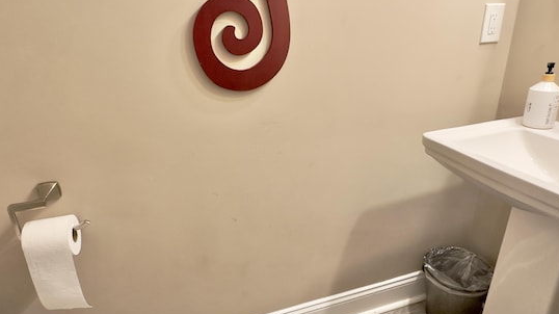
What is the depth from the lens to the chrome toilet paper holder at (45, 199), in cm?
87.1
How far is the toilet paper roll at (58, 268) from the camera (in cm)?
84.4
